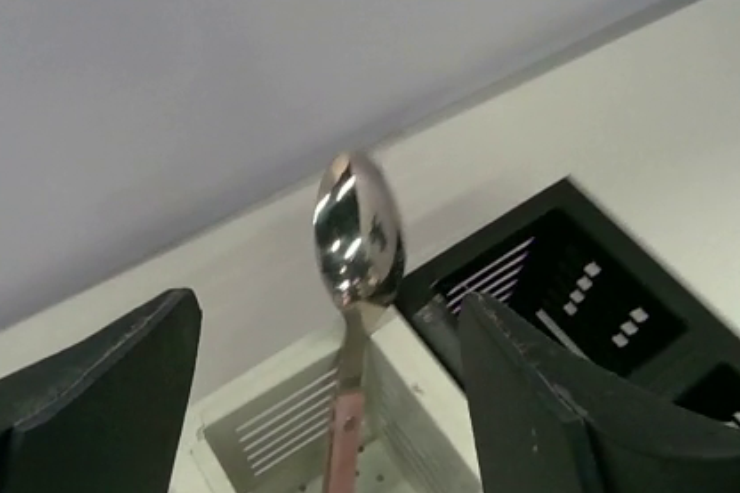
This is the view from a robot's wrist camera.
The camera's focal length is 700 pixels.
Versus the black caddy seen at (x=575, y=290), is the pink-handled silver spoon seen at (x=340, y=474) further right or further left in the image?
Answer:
left
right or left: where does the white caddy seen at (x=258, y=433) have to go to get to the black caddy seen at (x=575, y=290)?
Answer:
right
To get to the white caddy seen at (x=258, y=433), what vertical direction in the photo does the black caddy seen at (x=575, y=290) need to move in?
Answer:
down
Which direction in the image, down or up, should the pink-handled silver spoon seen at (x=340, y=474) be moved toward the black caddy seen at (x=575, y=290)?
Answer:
up
